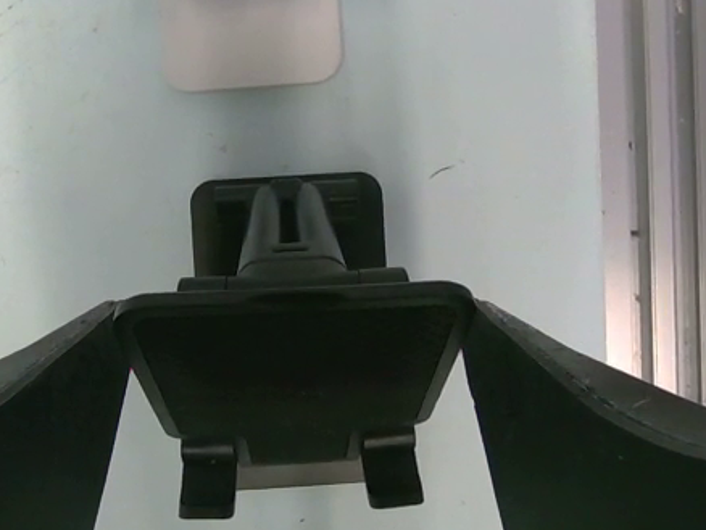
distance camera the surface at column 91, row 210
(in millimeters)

Estimated at 231 mm.

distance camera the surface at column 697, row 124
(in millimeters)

Estimated at 269 mm.

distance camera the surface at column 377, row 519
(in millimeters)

Estimated at 248 mm.

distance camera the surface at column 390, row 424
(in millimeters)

Estimated at 166 mm.

